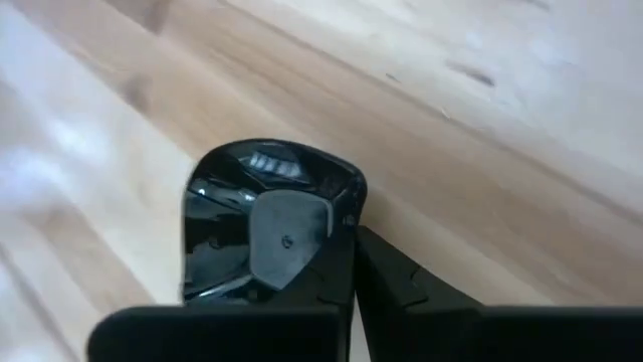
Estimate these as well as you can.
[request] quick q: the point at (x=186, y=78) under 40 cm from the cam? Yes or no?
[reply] yes
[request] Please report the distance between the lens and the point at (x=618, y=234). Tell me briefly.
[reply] 9.7 cm.
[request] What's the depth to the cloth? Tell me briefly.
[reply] I don't see the cloth anywhere in the frame.
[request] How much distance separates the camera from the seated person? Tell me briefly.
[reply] No seated person in view, so I can't say.
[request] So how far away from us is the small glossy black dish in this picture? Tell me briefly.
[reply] About 11.9 cm from the camera.
